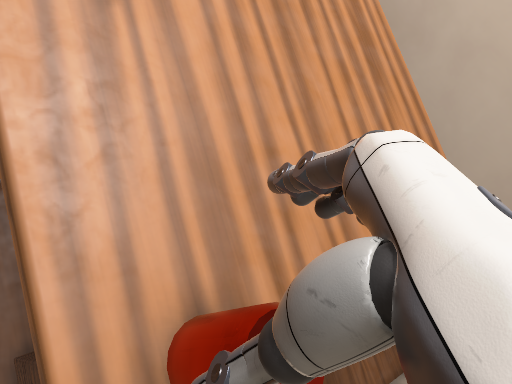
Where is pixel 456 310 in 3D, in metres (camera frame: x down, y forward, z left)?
(0.022, 0.072, -0.038)

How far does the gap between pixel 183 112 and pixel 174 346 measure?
0.802 feet

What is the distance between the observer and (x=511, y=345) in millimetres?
63

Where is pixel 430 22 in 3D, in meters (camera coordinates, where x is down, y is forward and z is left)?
(-0.575, 1.298, -0.592)

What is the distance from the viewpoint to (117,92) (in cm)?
39.3

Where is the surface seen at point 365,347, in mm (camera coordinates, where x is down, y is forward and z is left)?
(40, 98, -28)

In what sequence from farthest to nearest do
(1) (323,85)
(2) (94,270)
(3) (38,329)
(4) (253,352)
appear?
(1) (323,85), (2) (94,270), (3) (38,329), (4) (253,352)

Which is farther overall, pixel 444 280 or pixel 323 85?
pixel 323 85

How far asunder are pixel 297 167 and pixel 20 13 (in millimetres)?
341

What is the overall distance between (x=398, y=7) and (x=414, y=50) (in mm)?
173

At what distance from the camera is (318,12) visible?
25.84 inches

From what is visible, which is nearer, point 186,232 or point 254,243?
point 186,232

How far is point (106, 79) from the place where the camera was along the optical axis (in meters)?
0.391

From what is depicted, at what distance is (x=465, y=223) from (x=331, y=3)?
70.4 cm

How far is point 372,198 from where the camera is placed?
0.366 ft

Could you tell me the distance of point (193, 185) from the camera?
406 millimetres

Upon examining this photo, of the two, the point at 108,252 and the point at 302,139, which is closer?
the point at 108,252

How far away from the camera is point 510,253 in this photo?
74 millimetres

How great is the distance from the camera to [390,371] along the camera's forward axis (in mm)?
1482

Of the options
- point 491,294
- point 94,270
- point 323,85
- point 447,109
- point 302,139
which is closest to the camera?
point 491,294

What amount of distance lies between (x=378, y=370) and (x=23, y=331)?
1.203m

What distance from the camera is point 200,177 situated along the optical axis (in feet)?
1.359

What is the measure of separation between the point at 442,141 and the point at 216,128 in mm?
1117
